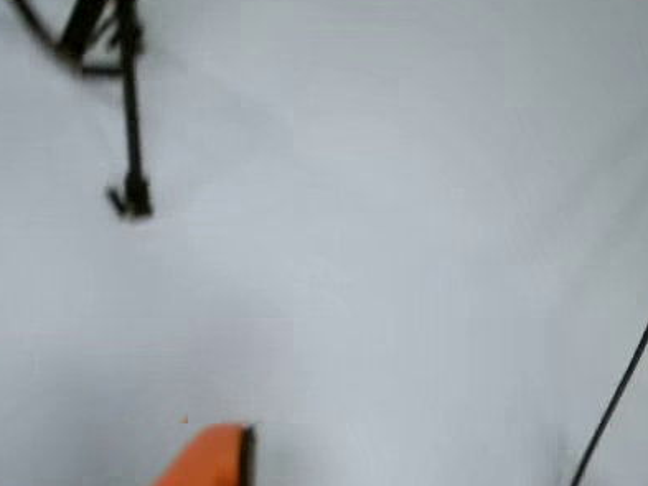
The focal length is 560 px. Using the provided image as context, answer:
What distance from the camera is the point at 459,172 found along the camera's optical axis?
19.39 inches

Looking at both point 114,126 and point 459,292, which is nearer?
point 114,126

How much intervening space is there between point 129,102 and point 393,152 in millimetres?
236

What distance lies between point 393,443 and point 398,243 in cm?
19.4

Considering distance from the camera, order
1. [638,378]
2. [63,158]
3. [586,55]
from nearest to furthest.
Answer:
[63,158]
[586,55]
[638,378]

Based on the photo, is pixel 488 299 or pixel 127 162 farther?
pixel 488 299

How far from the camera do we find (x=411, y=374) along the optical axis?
409 millimetres

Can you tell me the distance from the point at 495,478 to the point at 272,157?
301mm

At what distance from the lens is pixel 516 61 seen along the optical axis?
0.431 meters

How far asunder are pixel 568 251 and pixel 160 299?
39.6cm

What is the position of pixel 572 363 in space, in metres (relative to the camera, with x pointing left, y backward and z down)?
(-0.261, -0.587, 0.127)

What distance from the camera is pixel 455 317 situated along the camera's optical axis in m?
0.494

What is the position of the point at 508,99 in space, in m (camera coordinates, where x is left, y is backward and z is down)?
(-0.141, -0.449, -0.109)

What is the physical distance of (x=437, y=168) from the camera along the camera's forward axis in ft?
1.611

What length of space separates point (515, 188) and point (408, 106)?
0.124 metres

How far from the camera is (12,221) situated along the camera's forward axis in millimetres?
275

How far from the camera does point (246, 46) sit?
0.434 m

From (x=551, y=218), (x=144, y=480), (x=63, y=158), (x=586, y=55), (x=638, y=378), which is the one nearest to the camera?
(x=144, y=480)

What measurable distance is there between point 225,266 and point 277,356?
66 mm

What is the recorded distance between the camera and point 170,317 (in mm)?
301

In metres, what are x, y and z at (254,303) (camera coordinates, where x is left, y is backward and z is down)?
(0.043, -0.346, 0.038)

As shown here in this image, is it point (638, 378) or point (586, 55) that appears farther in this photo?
point (638, 378)

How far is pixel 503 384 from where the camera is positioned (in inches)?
19.10
